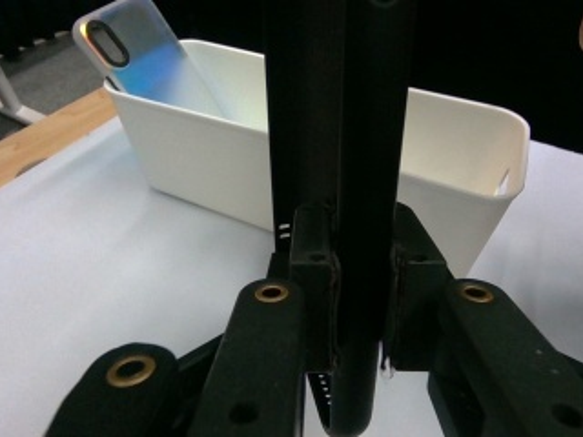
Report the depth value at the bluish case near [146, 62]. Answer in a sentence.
Along the camera's viewing axis, the bluish case near [146, 62] is 29.8 cm out.
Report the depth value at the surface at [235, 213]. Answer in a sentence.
Along the camera's viewing axis, the surface at [235, 213] is 30.8 cm out.
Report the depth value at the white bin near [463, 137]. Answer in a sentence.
Along the camera's viewing axis, the white bin near [463, 137] is 27.6 cm out.
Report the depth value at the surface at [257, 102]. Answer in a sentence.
Along the camera's viewing axis, the surface at [257, 102] is 33.4 cm out.
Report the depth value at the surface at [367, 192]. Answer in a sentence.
Along the camera's viewing axis, the surface at [367, 192] is 7.4 cm out.
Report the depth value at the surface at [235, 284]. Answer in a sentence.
Along the camera's viewing axis, the surface at [235, 284] is 27.4 cm out.
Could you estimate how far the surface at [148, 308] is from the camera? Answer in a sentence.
The depth of the surface at [148, 308] is 26.2 cm.
